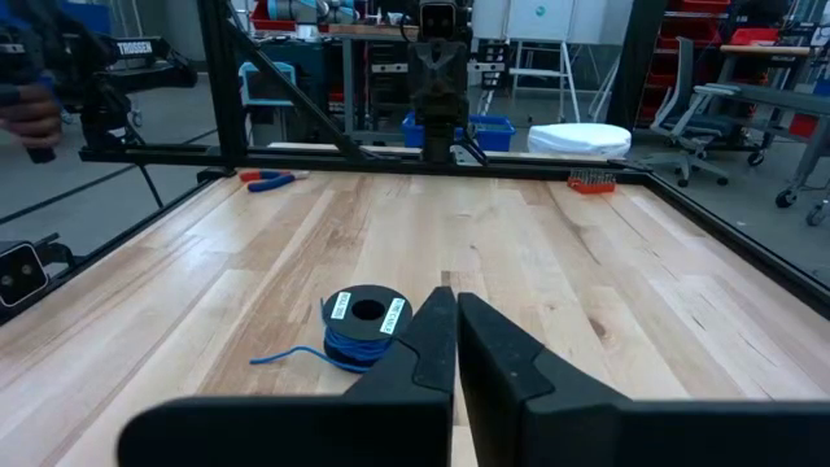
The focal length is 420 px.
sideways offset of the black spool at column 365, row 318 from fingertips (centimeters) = left: 5.2
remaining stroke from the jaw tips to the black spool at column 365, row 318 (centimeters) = 19.0
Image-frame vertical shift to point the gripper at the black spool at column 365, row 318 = down
